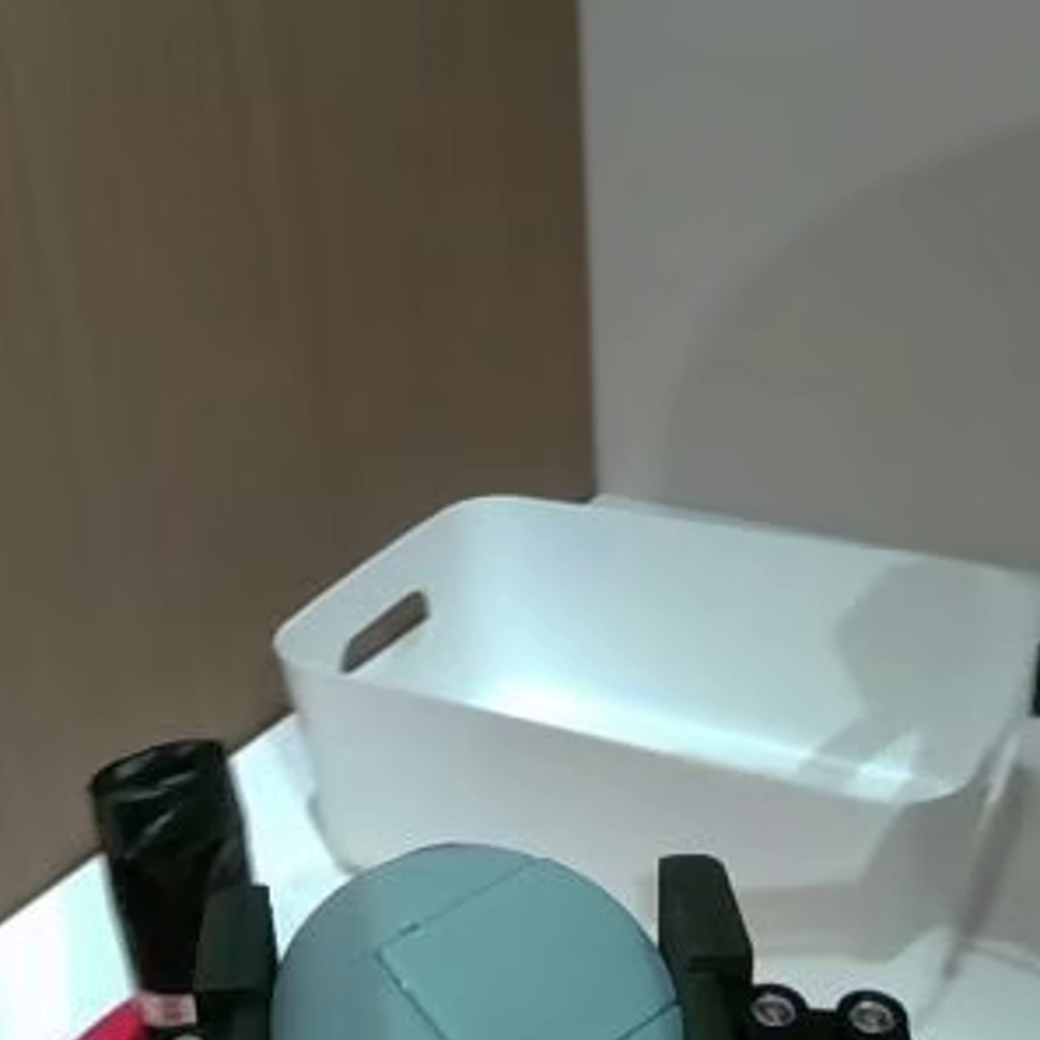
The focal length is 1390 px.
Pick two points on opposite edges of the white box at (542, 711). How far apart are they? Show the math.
Physical size ~ 28.0 cm
Endpoints: (280, 659), (991, 801)
Apparent size = sqrt((991 - 280)**2 + (801 - 659)**2) = 725 px
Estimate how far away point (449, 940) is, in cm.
17.4
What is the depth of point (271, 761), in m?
0.720
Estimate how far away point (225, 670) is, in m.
0.719
